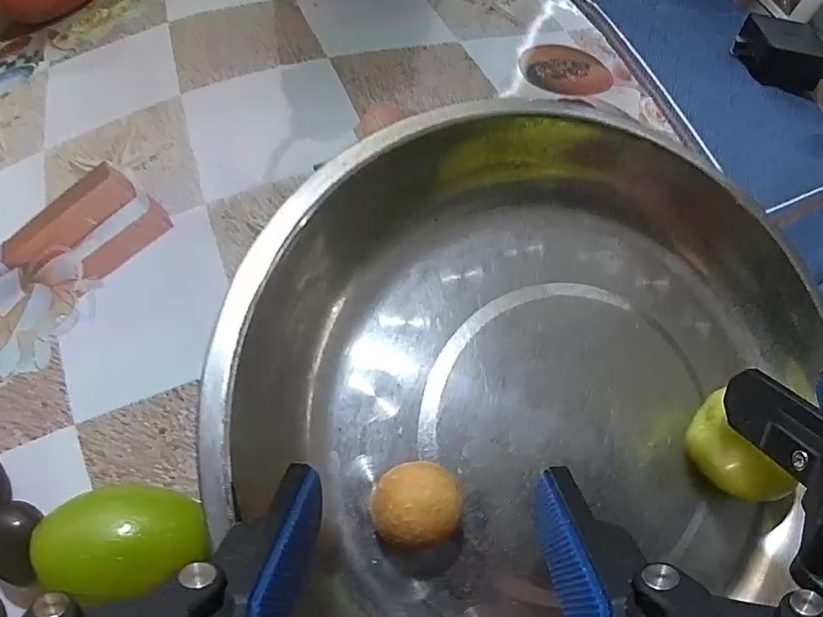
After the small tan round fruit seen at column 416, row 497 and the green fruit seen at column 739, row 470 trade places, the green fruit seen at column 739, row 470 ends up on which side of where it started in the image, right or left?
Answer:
Left
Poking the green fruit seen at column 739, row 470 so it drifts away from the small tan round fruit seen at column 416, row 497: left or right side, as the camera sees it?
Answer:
Left
